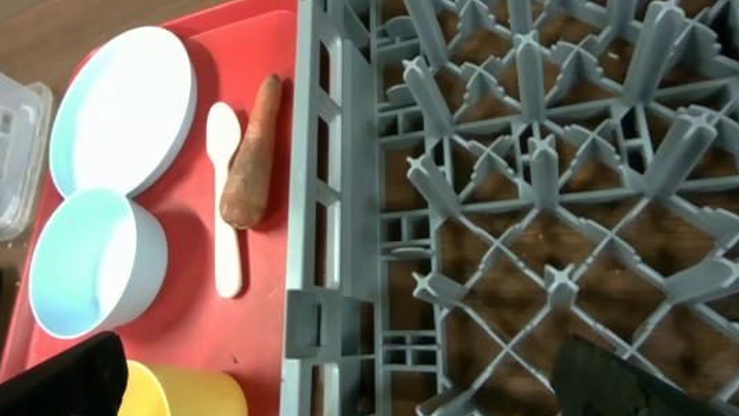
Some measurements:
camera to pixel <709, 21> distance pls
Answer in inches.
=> Close to 10 inches.
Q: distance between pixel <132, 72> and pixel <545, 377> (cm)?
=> Estimated: 44 centimetres.
